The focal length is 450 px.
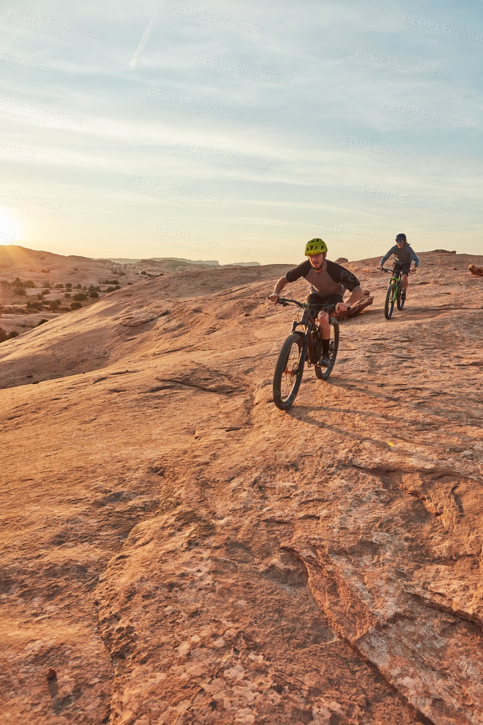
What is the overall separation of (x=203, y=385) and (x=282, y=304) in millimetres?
2335

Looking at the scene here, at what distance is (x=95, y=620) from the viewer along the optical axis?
2.88 meters

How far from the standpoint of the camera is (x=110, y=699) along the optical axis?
240cm

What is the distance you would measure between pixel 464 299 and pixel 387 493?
10122 mm

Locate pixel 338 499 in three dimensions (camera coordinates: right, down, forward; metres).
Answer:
(0.86, 1.20, 3.95)

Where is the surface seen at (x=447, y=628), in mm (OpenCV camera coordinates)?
(1276, 1652, 2781)

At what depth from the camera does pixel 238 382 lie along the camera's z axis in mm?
7703

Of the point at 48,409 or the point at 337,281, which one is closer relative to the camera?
the point at 337,281

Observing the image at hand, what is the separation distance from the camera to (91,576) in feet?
10.6

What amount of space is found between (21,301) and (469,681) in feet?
142

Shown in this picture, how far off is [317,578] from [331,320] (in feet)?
13.7

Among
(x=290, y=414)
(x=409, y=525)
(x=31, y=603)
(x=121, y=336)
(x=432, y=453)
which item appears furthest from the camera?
(x=121, y=336)

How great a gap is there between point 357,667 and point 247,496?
1.72m

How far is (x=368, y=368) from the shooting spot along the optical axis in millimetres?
7492

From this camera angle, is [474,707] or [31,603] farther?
[31,603]

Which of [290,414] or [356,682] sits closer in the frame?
[356,682]

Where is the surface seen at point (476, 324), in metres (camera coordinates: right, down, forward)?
(5.27, -0.86, 10.05)

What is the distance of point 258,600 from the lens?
300 centimetres

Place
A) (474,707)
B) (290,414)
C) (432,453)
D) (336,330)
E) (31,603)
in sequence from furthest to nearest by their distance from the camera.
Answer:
(336,330), (290,414), (432,453), (31,603), (474,707)

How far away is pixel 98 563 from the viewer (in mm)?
3379

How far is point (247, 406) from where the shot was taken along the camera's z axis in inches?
259

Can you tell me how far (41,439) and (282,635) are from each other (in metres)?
4.63

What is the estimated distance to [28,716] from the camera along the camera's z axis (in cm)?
228
